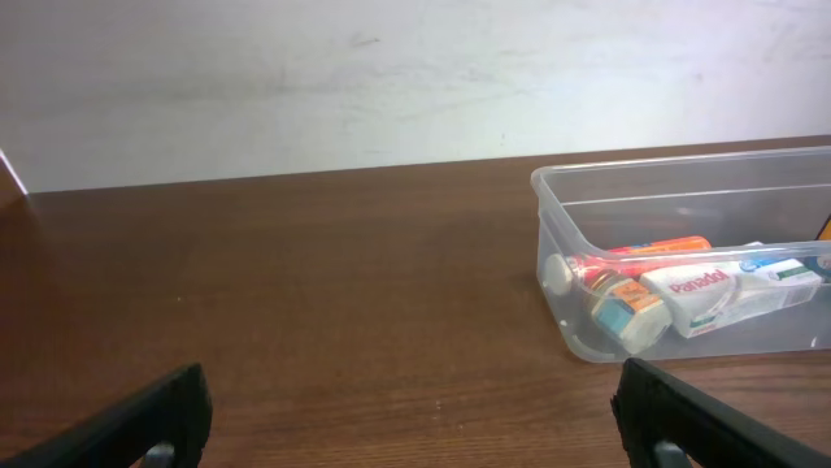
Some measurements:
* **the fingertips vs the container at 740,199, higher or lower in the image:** lower
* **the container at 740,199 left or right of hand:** right
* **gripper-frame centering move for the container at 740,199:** right by 11 inches and down by 2 inches
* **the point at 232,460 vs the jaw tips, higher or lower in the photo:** lower
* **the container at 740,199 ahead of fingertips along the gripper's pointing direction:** 10 inches
